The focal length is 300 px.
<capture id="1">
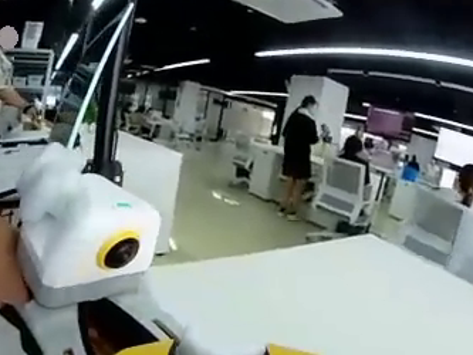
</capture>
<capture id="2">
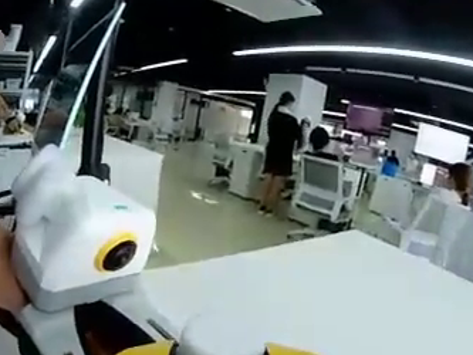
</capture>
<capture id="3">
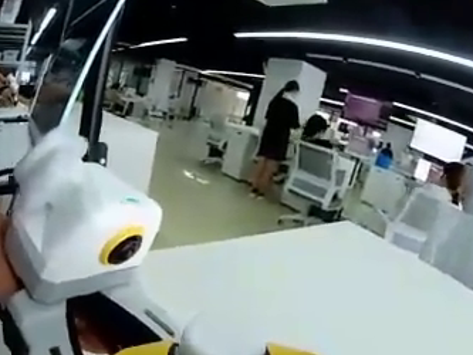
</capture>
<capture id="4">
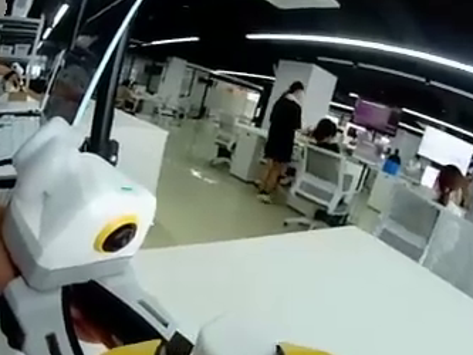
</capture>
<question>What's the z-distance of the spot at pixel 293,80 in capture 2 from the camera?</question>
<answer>It's about 526 centimeters away.</answer>
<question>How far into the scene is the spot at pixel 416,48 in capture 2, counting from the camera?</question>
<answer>328 centimeters or so.</answer>
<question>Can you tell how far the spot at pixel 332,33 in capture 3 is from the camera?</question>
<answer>Around 404 centimeters.</answer>
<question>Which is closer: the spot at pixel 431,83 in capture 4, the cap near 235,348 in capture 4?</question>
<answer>The nearer one is the cap near 235,348 in capture 4.</answer>
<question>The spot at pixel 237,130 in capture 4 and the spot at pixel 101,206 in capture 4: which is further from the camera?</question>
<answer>That's the spot at pixel 237,130 in capture 4.</answer>
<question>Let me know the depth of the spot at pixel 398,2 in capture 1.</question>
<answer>Its depth is about 242 centimeters.</answer>
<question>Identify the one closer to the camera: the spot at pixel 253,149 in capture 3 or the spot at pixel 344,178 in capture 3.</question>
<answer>The spot at pixel 344,178 in capture 3 is closest.</answer>
